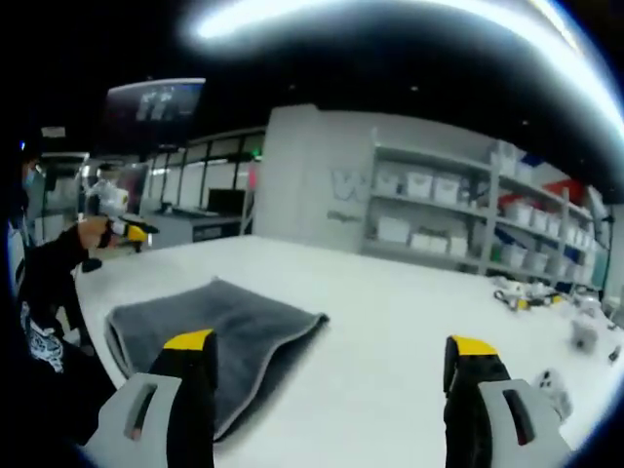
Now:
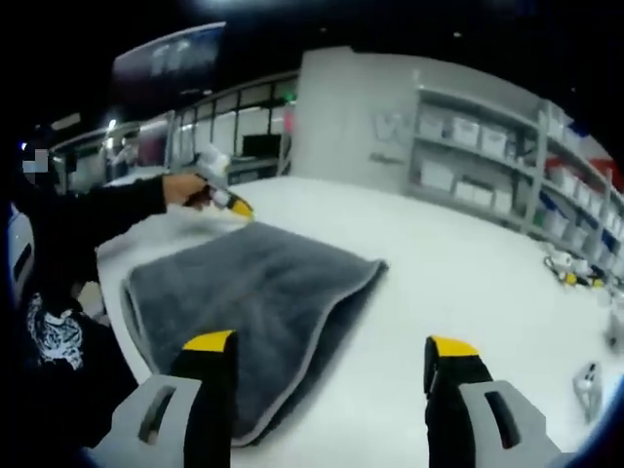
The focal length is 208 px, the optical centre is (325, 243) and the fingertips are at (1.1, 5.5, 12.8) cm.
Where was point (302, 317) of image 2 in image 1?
[254, 356]
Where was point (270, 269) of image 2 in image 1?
[231, 320]
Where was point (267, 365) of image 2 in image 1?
[227, 388]
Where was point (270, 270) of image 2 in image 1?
[231, 321]
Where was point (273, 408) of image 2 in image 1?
[231, 418]
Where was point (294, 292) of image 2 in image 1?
[249, 337]
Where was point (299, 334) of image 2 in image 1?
[251, 368]
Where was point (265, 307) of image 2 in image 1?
[227, 347]
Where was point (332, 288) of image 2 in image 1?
[278, 334]
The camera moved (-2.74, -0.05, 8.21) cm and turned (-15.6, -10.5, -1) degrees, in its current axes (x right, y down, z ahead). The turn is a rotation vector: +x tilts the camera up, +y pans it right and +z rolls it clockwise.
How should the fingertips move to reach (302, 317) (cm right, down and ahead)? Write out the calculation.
In image 1: (254, 356)
Lens distortion: too large to triangulate
Estimated depth ≈ 22.7 cm
Right of the camera ≈ -2.6 cm
Down from the camera ≈ 8.5 cm
Offset = (right, down, depth) − fingertips = (-2.6, 8.5, 22.7) − (1.1, 5.5, 12.8) = (-3.7, 3.0, 9.9) cm
Would the fingertips close on that exact spot? no
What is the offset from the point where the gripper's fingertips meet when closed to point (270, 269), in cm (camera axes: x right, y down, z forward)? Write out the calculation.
In image 1: (231, 320)
Lens distortion: too large to triangulate
Estimated depth ≈ 30.9 cm
Right of the camera ≈ -8.4 cm
Down from the camera ≈ 4.0 cm
Offset = (right, down, depth) − fingertips = (-8.4, 4.0, 30.9) − (1.1, 5.5, 12.8) = (-9.5, -1.5, 18.1) cm
Would the fingertips close on that exact spot? no
